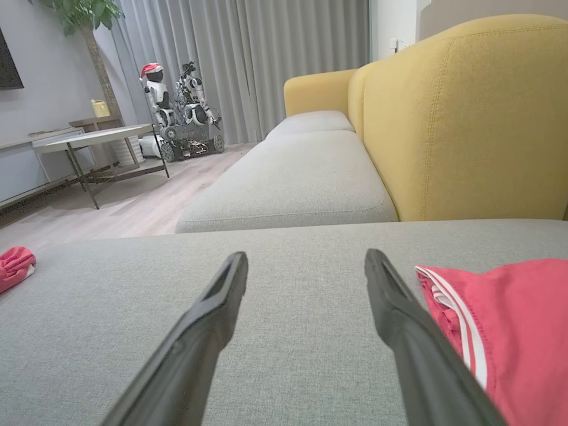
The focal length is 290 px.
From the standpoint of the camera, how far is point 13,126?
7.991 ft

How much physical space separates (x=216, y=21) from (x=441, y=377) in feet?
13.657

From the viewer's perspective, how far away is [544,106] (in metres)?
0.466

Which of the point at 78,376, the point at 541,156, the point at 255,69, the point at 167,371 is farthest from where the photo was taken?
the point at 255,69

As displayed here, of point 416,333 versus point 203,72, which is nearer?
point 416,333

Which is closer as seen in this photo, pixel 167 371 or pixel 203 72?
pixel 167 371

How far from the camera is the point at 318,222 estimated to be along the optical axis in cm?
67.1

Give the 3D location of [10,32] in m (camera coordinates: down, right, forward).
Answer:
(-1.464, -2.212, 2.463)

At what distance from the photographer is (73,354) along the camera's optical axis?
29.9cm

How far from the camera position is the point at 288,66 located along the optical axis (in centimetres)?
356.1

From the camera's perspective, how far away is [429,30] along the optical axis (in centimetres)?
143.6

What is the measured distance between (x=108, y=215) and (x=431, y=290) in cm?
207.7

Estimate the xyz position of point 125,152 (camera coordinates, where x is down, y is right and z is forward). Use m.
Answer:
(-0.651, -1.710, 3.308)

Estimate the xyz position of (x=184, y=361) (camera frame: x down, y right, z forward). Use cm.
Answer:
(3.5, -2.3, 6.6)

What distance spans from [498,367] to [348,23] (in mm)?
3834

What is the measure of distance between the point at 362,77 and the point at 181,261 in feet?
5.097

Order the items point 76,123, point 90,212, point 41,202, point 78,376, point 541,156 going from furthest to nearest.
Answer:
point 76,123, point 41,202, point 90,212, point 541,156, point 78,376

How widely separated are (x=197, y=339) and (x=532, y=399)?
0.737ft

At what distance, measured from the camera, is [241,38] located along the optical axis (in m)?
3.522

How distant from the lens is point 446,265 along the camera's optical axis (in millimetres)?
342

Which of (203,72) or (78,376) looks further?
(203,72)

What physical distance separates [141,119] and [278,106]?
1.803 m

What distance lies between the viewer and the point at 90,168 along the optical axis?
9.309ft
